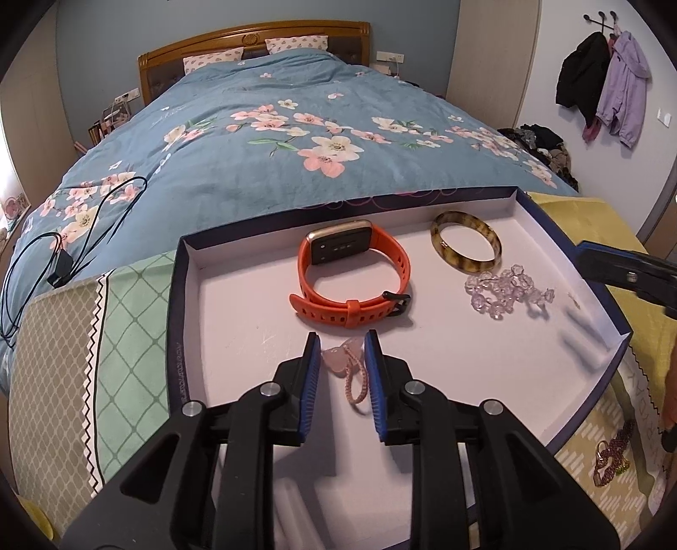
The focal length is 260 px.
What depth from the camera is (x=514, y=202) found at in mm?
217

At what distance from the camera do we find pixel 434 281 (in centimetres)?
16.5

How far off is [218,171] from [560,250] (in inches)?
17.08

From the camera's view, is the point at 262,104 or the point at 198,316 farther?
the point at 262,104

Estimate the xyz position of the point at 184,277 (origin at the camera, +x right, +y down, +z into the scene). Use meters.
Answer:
(-0.092, 0.003, 0.133)

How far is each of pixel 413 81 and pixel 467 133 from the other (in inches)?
69.54

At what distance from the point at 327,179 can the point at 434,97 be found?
986 mm

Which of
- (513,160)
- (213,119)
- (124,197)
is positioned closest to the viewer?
(124,197)

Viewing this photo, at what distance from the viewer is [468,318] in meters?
0.15

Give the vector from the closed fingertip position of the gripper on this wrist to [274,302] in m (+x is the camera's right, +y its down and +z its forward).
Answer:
(-0.039, -0.018, 0.018)

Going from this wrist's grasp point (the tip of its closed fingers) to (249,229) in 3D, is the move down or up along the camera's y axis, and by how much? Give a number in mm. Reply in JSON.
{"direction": "up", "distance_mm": 62}

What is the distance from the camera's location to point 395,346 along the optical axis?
0.14 metres

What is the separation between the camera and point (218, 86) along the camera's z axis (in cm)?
89.9

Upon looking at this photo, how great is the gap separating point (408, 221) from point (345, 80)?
1320 mm

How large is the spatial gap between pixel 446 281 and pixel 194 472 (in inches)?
6.63

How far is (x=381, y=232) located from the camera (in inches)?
6.33

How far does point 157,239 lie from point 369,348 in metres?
0.30

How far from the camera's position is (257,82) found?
0.90 meters

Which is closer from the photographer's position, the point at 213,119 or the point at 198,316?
the point at 198,316

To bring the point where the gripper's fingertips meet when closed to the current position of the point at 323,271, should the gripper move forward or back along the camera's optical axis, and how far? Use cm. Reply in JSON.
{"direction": "forward", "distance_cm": 3.4}

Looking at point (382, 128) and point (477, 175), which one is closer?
point (477, 175)

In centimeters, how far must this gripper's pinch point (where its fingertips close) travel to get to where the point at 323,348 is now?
1.0

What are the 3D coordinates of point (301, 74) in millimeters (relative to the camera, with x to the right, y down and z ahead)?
(-224, -1101, 1125)

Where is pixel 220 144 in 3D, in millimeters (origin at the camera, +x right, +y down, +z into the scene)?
(-209, -222, 378)

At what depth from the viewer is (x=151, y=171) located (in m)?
0.43

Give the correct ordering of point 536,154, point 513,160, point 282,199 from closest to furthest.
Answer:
point 282,199, point 513,160, point 536,154

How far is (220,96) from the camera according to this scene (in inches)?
25.93
